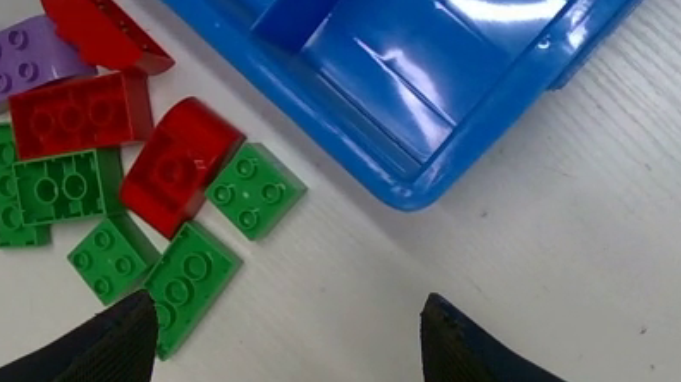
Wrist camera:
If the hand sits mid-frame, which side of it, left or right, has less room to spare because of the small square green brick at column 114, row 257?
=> left
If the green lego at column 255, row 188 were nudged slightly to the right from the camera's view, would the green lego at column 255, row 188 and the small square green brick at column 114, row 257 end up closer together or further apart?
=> further apart
